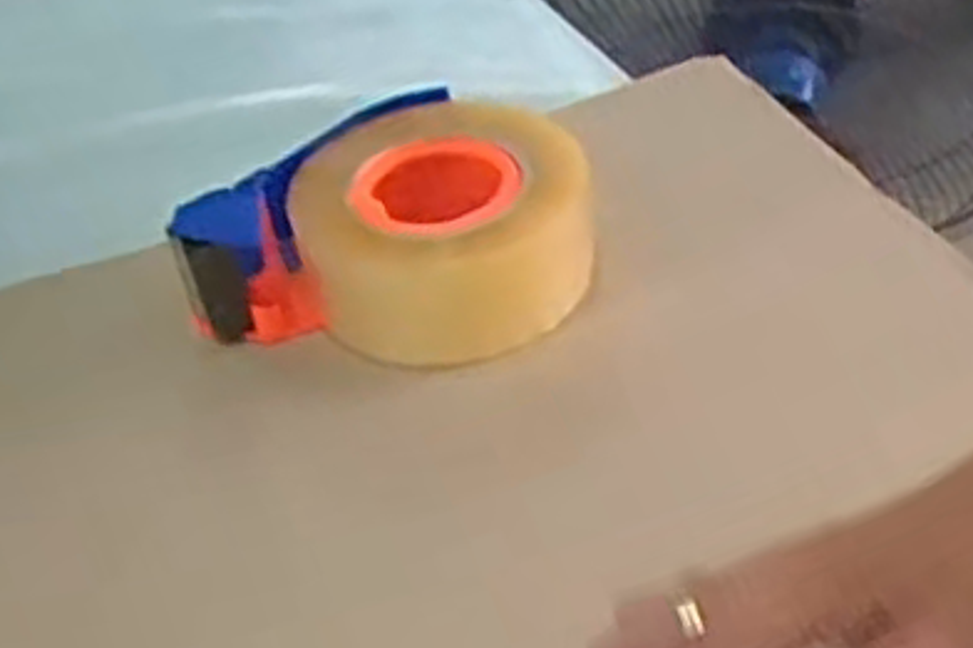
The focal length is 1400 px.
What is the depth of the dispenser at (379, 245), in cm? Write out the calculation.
Endpoints: (190, 305), (592, 171)
Physical size ≈ 18.7 cm
Size in the image = √((592 − 190)² + (305 − 171)²) = 424 px
Distance from the camera = focal length × physical size ÷ size in the image = 1400 × 18.7 ÷ 424 = 61.7 cm
